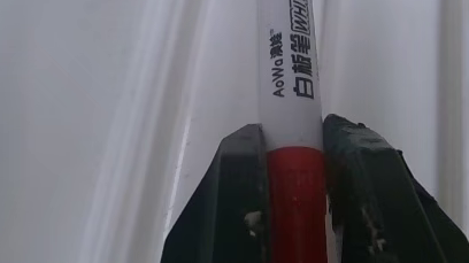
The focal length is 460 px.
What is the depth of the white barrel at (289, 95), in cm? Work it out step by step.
Real size ≈ 1.3 cm
Opposite edges: (259, 97), (318, 94)
Size in the image = √((318 − 259)² + (97 − 94)²) = 59 px
Distance from the camera = focal length × real size ÷ size in the image = 460 × 1.3 ÷ 59 = 10.1 cm
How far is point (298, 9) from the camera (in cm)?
11.0
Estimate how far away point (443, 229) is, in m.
0.066
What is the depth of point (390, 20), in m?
0.139
